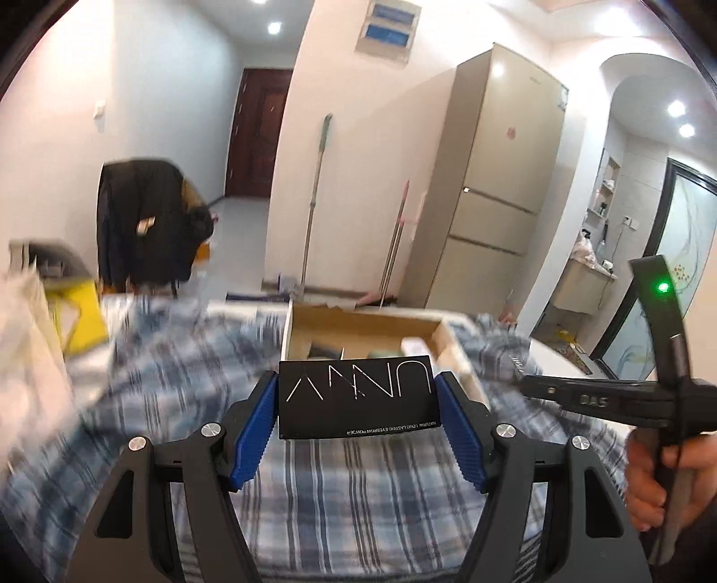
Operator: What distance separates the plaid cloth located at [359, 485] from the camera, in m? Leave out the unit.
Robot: 0.224
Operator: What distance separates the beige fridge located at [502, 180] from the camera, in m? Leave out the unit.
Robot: 1.116
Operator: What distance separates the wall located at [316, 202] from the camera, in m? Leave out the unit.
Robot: 1.576
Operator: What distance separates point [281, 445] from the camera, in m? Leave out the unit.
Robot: 0.246
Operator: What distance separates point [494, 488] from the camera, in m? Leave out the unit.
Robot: 0.053
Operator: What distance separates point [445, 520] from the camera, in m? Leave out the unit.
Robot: 0.198
